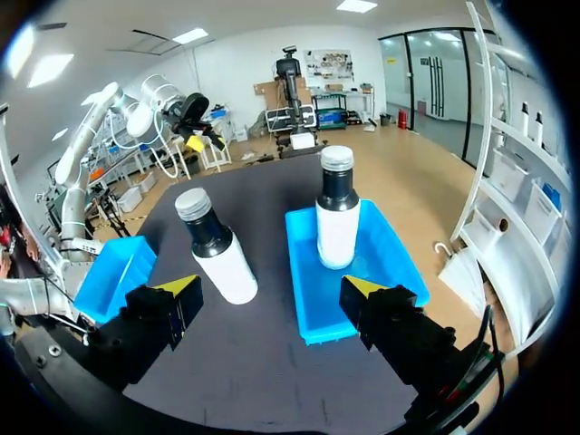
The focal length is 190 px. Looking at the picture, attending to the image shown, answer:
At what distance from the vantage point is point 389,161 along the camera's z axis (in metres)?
2.211

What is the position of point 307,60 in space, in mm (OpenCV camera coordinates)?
(610, -3301, 3164)

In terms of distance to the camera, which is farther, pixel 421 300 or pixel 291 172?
pixel 291 172

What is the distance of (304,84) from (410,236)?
346.8cm

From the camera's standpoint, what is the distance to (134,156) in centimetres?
267.3

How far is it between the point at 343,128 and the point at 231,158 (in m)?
2.326

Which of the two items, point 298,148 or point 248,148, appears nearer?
point 298,148

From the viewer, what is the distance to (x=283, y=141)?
285.1 centimetres

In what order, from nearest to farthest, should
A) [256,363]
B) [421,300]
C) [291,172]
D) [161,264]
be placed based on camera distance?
[421,300] < [256,363] < [161,264] < [291,172]

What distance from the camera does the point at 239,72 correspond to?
3.246 m

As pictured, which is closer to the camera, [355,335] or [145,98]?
[355,335]

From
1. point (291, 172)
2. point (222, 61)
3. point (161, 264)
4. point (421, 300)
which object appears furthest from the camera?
point (222, 61)

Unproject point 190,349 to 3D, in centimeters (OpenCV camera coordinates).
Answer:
(-14.4, 22.2, 22.7)

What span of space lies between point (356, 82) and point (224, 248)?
4.864 m

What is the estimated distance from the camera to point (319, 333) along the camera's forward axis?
0.175 metres

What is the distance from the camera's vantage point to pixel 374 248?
0.327m

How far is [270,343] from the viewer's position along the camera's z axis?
234 millimetres

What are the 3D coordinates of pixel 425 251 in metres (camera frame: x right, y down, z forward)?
(1.079, 0.291, 1.096)

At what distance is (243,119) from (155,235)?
13.379ft

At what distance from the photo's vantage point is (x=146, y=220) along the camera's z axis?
0.550 metres

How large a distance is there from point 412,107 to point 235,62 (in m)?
3.840

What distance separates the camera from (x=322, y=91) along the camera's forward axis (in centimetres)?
350.2

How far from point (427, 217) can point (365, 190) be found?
0.695 m
